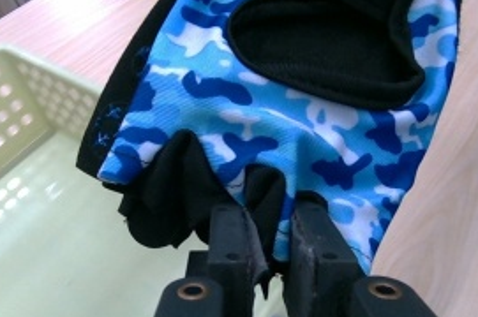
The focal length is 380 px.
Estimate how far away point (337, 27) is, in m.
0.10
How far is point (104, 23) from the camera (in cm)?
44.6
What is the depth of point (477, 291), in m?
0.24
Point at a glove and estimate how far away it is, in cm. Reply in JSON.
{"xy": [272, 101], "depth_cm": 9.5}
